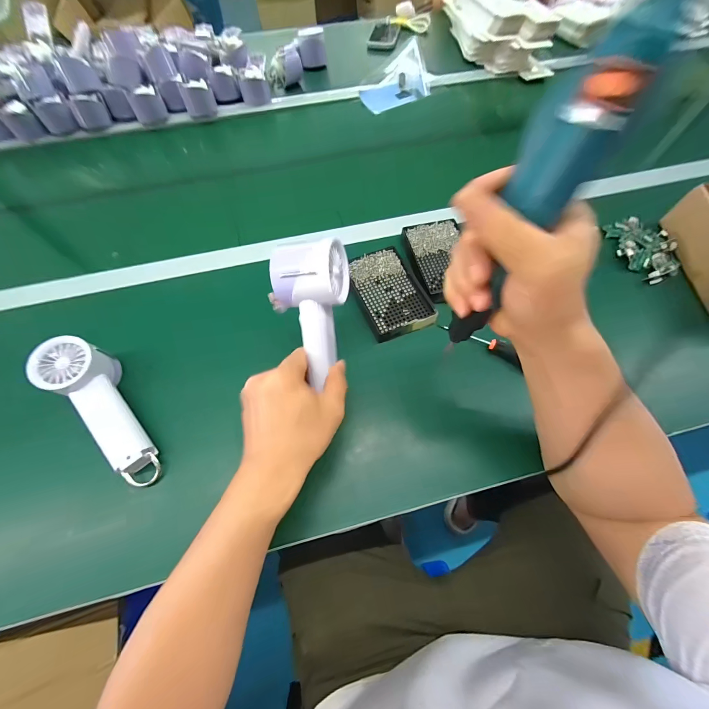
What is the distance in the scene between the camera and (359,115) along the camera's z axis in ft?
2.375

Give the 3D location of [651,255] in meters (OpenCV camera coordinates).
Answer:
(0.459, -0.153, 0.478)

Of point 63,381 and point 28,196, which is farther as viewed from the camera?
point 28,196

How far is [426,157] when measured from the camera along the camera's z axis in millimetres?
497

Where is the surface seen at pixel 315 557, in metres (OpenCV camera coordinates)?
(-0.083, 0.428, 0.652)

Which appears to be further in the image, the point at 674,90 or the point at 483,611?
the point at 674,90

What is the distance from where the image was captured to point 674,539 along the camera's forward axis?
10.12 inches

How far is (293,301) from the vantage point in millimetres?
304

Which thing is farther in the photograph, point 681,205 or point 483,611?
point 681,205

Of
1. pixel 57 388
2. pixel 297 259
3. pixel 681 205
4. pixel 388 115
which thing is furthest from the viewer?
pixel 388 115

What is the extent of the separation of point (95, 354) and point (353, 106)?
2.436 feet

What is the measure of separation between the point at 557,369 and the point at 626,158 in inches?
60.17

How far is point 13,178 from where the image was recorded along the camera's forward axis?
2.342 ft

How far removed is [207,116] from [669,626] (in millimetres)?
1037

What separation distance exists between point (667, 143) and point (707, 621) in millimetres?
1496

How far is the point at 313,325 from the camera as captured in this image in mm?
308

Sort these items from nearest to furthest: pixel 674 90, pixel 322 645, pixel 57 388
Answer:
pixel 57 388 → pixel 322 645 → pixel 674 90

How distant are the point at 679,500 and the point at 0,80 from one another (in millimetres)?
1224

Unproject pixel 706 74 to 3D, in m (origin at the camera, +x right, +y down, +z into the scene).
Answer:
(1.093, -0.868, 0.959)

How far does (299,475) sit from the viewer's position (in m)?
0.260

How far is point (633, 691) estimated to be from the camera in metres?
0.222

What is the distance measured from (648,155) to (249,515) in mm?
1707

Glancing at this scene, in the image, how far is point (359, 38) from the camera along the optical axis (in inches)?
34.09
